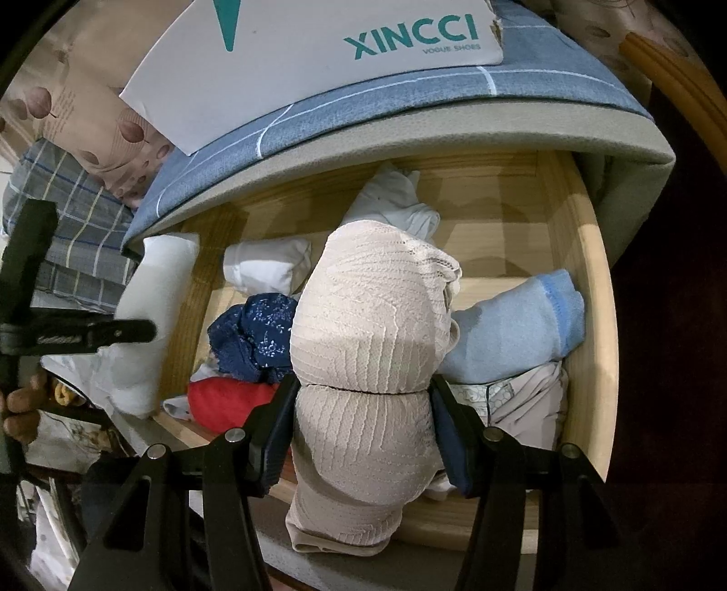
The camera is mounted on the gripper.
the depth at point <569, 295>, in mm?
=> 122
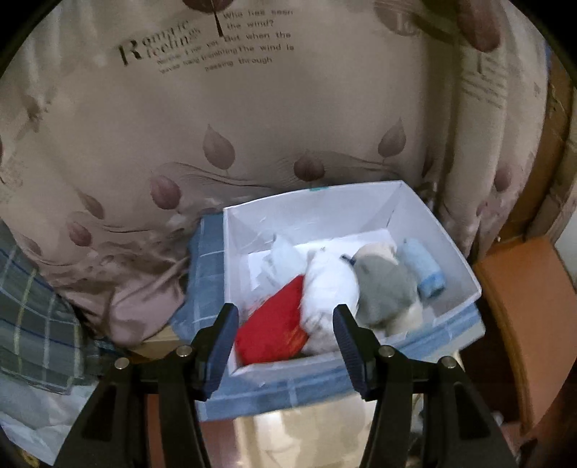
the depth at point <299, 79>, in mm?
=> 223
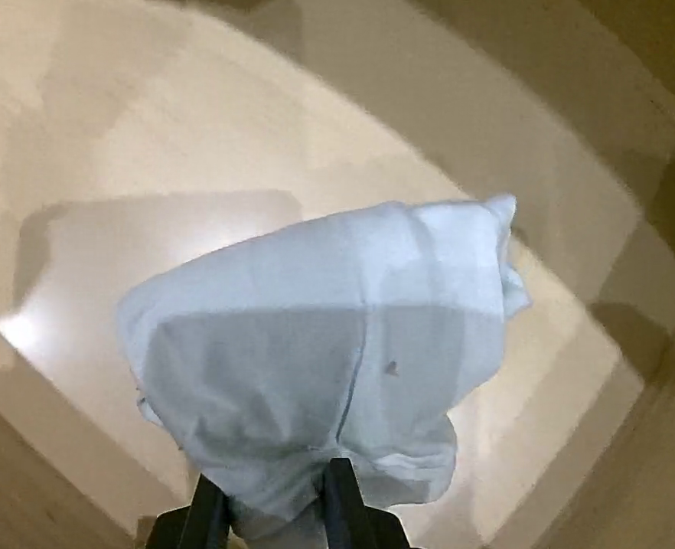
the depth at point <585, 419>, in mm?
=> 133
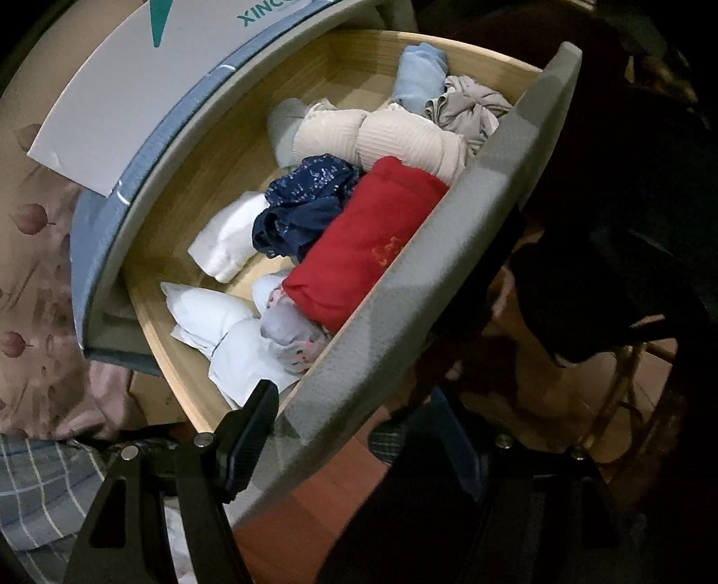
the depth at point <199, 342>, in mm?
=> 198
